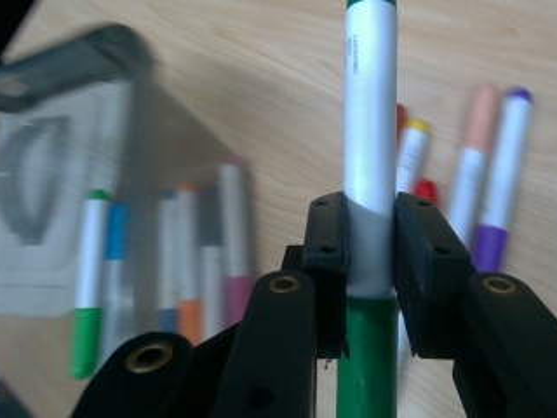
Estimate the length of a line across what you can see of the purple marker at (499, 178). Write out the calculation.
Real span: about 1.5 cm
Endpoints: (488, 176), (515, 182)
Span in the image = sqrt((515 - 488)^2 + (182 - 176)^2) = 28 px
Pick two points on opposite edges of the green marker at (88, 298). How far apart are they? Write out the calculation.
Real span: about 13.5 cm
Endpoints: (82, 379), (96, 191)
Span in the image = sqrt((96 - 82)^2 + (379 - 191)^2) = 189 px
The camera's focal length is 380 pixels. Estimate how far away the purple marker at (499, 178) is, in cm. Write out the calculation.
Depth = focal length * real span / span in the image = 380 * 1.5 / 28 = 20.4 cm
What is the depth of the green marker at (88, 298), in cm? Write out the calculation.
Depth = focal length * real span / span in the image = 380 * 13.5 / 189 = 27.1 cm
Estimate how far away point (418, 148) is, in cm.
23.8
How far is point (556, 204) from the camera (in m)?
0.217
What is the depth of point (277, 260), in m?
0.264
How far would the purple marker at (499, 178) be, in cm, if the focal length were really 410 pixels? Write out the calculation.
Depth = focal length * real span / span in the image = 410 * 1.5 / 28 = 22.0 cm
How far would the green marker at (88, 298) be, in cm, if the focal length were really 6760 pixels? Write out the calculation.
Depth = focal length * real span / span in the image = 6760 * 13.5 / 189 = 482.9 cm
